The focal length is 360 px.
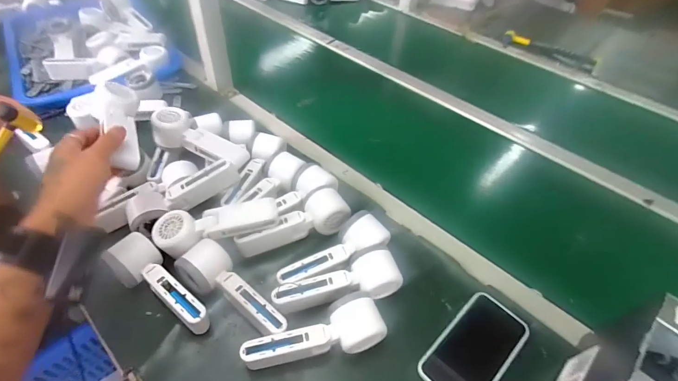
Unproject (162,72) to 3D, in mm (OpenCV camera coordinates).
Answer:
(-387, -256, 762)

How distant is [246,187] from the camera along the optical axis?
0.546 m

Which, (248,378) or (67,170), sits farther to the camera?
(248,378)

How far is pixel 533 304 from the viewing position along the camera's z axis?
1.605 ft

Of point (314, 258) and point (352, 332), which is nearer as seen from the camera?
point (352, 332)

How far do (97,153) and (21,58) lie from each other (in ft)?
1.967

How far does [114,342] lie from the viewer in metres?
0.445

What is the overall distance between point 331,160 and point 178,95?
1.228ft

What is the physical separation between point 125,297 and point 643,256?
1.070m

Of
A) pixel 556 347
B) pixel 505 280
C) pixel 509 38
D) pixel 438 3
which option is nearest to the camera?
pixel 556 347

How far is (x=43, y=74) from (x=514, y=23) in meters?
1.578

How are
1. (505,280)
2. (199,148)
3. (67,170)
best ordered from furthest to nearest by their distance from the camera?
(199,148) → (505,280) → (67,170)

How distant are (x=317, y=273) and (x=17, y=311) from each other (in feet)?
0.977

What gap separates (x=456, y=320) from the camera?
46.1 cm

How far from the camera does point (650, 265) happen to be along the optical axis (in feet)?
2.787

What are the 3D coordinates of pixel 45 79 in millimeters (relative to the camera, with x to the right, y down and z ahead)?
(-601, -227, 701)

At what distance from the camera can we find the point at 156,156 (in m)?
0.567

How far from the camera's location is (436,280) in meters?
0.490

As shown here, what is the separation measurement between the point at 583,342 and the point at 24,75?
1056 mm

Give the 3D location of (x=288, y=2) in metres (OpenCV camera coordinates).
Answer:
(-0.160, -0.578, 1.101)

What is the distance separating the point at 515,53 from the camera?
3.264 feet

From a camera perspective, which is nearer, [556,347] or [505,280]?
[556,347]

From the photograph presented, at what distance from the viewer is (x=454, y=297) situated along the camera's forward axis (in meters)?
0.482
